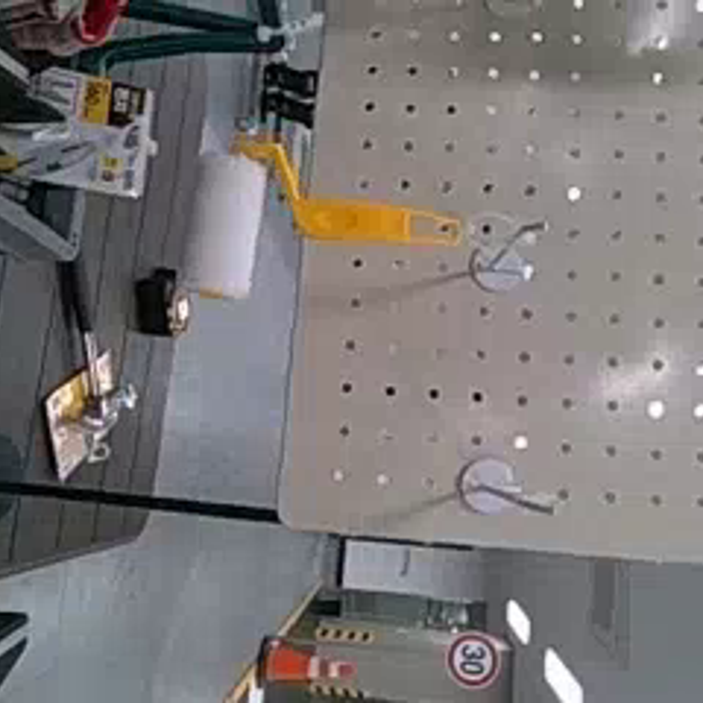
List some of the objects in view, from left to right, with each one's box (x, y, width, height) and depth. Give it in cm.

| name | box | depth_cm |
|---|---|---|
| metal tool | [59, 261, 79, 202] | 72.1 |
| yellow paint roller | [185, 135, 278, 164] | 35.1 |

